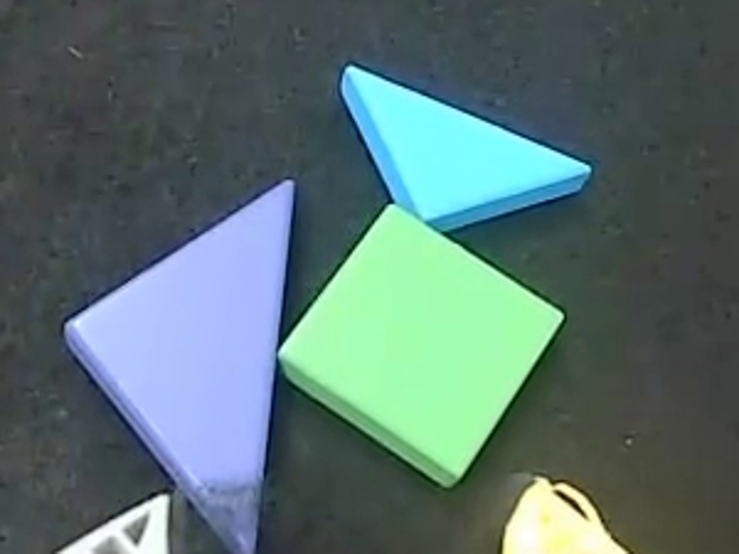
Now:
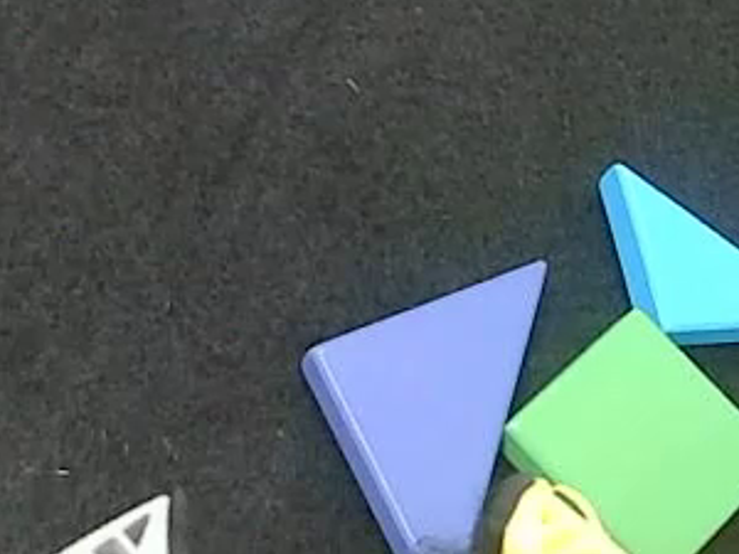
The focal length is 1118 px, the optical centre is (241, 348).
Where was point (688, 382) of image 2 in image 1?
[457, 265]
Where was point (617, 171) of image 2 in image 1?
[351, 75]
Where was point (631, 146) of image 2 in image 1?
[368, 46]
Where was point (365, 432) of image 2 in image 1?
[134, 392]
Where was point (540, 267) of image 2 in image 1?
[288, 187]
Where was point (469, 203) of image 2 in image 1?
[214, 141]
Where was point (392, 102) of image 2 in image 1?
[119, 59]
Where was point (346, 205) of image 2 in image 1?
[89, 173]
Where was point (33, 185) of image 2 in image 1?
out of view
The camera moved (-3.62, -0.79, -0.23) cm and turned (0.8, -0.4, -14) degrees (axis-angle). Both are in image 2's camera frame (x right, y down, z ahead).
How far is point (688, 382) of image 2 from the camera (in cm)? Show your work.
Match in image 1: (457, 265)
Lens distortion: small
With the camera's turn undone = (457, 265) rotated by (-0.8, 0.4, 14) degrees = (477, 336)
Shift in x = 477 - 688 = -211 px
Pixels from centre = 477 - 241 = 236 px
Depth = (focal length * move right - pixels from centre * move ahead) / shift = (1118 * (-3.62) - 236 * (-0.23)) / (-211) = (-4047.16 - (-54.28)) / (-211) = -3992.88 / (-211) = 18.9 cm
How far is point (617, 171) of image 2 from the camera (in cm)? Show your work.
Match in image 1: (351, 75)
Lens distortion: small
With the camera's turn undone = (351, 75) rotated by (-0.8, 0.4, 14) degrees = (419, 127)
Shift in x = 419 - 617 = -198 px
Pixels from centre = 419 - 241 = 178 px
Depth = (focal length * move right - pixels from centre * move ahead) / shift = (1118 * (-3.62) - 178 * (-0.23)) / (-198) = (-4047.16 - (-40.94)) / (-198) = -4006.22 / (-198) = 20.2 cm
